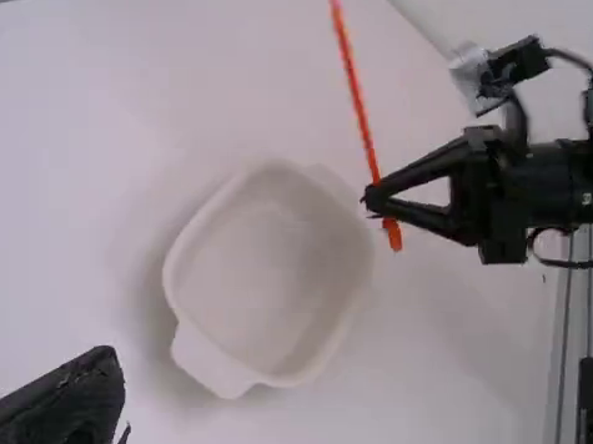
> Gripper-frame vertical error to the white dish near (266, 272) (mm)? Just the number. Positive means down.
175
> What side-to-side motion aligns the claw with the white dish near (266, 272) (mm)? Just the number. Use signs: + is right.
-81
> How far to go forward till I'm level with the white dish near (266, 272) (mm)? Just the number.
278
